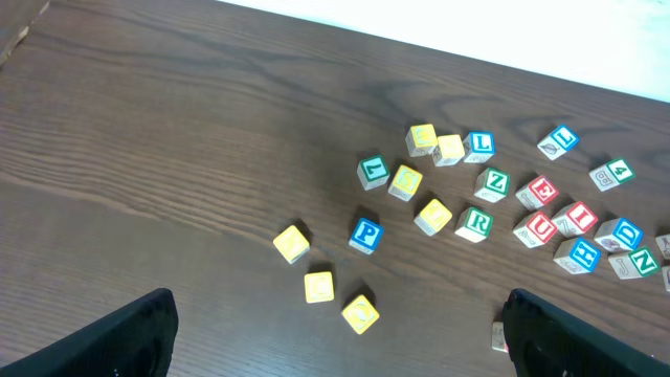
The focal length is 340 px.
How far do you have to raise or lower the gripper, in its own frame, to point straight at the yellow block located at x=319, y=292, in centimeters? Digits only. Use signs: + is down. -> 19.1
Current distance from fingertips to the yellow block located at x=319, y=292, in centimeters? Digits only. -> 28.5
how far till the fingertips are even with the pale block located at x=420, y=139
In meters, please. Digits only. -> 0.349
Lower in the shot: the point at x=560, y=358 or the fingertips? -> the point at x=560, y=358
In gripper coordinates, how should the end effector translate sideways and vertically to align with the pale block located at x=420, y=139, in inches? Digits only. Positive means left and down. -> -4.2, 2.5
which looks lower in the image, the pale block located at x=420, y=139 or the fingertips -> the fingertips
